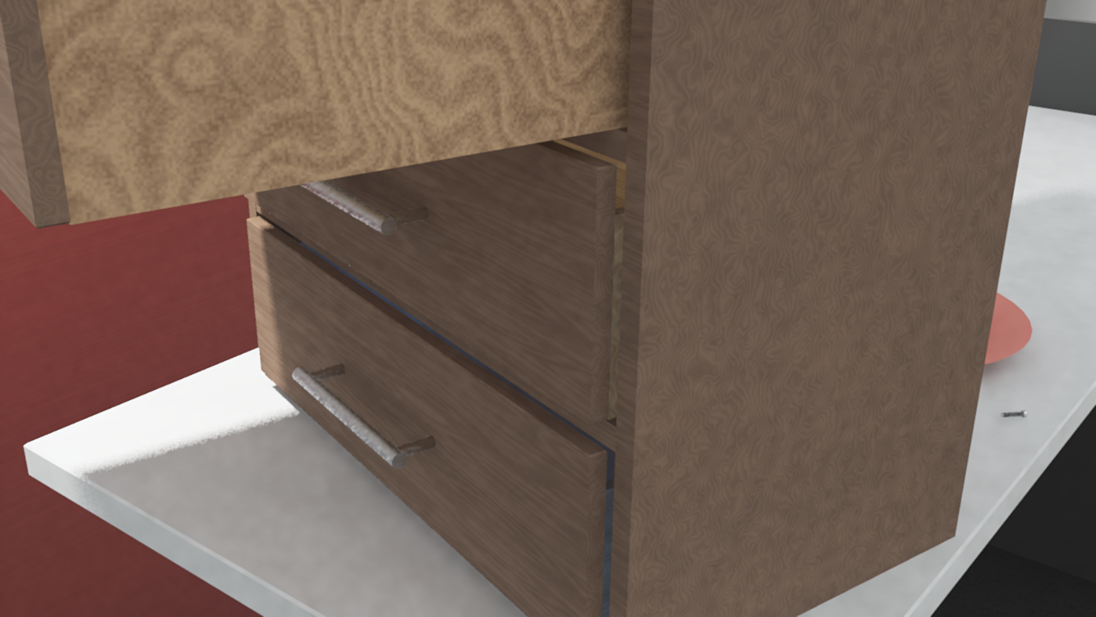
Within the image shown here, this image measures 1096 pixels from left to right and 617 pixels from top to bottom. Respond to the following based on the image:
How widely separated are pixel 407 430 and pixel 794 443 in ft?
0.870

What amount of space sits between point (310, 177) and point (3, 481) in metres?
1.025

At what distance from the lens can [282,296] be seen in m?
0.948

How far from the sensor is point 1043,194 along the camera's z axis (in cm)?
157.4

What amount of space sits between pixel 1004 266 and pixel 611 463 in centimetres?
65.5

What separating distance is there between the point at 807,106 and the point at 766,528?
25.2cm

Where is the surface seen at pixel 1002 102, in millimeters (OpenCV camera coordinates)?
(267, -121, 700)

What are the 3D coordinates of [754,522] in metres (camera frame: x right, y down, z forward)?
(0.120, 0.125, 0.694)

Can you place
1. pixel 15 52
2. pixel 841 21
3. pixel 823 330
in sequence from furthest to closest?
pixel 823 330
pixel 841 21
pixel 15 52

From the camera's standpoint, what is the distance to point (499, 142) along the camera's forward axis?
53.1cm

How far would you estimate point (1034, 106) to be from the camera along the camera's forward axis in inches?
79.98

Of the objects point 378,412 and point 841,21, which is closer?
point 841,21

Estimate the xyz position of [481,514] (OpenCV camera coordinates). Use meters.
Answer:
(-0.041, 0.128, 0.744)

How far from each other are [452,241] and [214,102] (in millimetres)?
261

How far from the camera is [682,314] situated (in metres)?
0.600

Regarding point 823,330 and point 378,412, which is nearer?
point 823,330

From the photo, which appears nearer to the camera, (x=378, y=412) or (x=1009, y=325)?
(x=378, y=412)

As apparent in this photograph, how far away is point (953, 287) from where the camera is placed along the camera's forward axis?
0.734 meters

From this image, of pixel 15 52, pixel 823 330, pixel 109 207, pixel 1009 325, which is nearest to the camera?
pixel 15 52

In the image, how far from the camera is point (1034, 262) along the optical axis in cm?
133.9

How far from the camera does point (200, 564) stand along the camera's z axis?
82.4cm

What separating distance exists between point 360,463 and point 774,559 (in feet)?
1.143

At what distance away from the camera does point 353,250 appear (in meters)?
0.816
